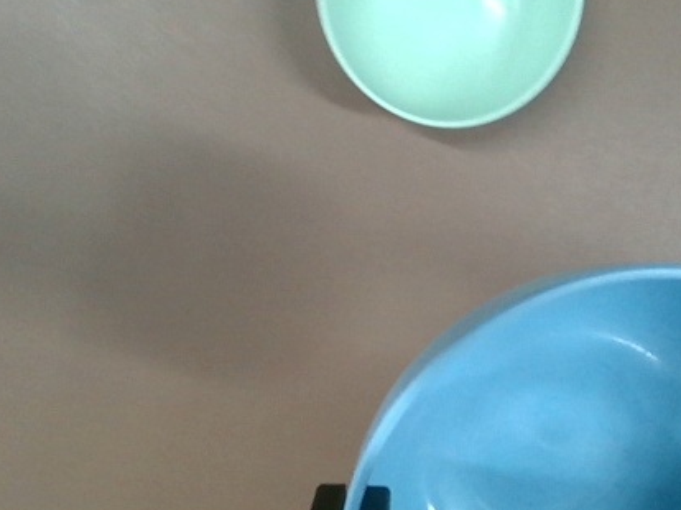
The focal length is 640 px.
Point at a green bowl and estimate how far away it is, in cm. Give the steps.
Position in the image: (449, 2)
Edge pixels: (319, 15), (579, 15)
Span in the image = 579 − 319 = 260 px
Physical span ≈ 13.3 cm
Depth = focal length × physical span ÷ span in the image = 640 × 13.3 ÷ 260 = 32.7 cm
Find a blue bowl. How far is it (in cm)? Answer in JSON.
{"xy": [658, 445], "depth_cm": 19.4}
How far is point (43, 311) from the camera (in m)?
0.395
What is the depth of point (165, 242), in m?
0.391
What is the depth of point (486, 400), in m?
0.191
